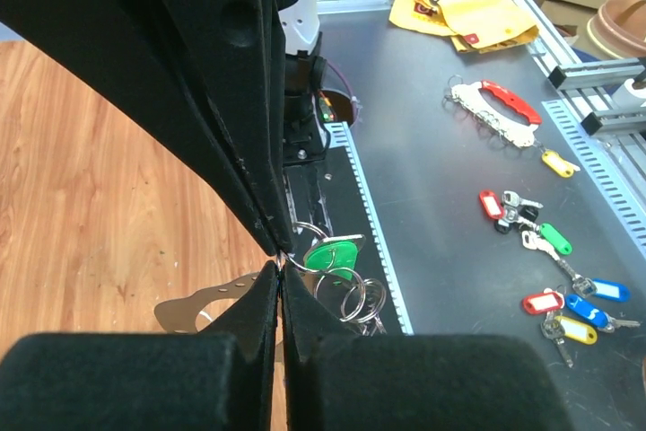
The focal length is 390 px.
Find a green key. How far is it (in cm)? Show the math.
Pixel: (553, 237)
Opposite edges: (541, 225), (569, 253)
Apparent size = sqrt((569 - 541)^2 + (253 - 225)^2) = 40 px
Real size ≈ 5.0 cm
Depth = focal length * real size / apparent size = 390 * 5.0 / 40 = 48.8 cm
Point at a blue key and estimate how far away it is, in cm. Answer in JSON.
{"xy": [582, 307], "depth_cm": 46.4}
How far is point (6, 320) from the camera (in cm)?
44.9
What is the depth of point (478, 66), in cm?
68.6
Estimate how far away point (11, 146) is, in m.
0.573
